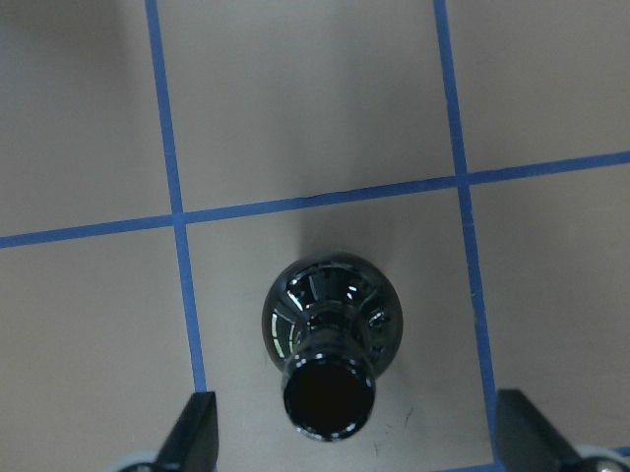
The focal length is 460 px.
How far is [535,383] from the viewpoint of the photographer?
37.6cm

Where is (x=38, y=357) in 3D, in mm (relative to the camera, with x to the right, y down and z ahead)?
(-244, 106, 394)

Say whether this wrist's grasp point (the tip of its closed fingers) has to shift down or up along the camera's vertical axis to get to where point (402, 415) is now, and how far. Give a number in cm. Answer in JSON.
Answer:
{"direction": "down", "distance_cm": 9.3}

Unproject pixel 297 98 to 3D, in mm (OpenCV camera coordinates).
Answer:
(-18, -114, 382)

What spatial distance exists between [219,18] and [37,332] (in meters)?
0.312

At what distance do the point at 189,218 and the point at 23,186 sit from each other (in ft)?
0.488

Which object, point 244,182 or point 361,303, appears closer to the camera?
point 361,303

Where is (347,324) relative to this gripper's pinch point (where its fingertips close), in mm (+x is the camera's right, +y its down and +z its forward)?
(-1, -23, 19)

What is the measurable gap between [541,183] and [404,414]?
0.732 ft

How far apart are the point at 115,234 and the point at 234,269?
10.7 centimetres

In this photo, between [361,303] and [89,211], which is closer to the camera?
[361,303]

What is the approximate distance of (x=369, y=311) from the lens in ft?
0.725

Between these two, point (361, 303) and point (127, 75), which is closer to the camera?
point (361, 303)

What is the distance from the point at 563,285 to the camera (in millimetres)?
374

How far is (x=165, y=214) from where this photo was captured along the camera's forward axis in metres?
0.388

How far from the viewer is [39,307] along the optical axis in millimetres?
394

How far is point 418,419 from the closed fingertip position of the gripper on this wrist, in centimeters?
25.0

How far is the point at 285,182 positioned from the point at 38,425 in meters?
0.302

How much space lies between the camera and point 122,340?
15.39 inches

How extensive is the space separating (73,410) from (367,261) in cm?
28.6

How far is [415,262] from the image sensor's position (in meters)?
0.379

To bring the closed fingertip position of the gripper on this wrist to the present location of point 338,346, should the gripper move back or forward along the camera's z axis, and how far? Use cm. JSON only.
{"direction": "back", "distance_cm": 2.0}

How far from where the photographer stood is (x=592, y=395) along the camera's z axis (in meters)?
0.374

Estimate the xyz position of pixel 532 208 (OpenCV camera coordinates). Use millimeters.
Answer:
(175, -22, 374)

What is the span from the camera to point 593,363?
374mm
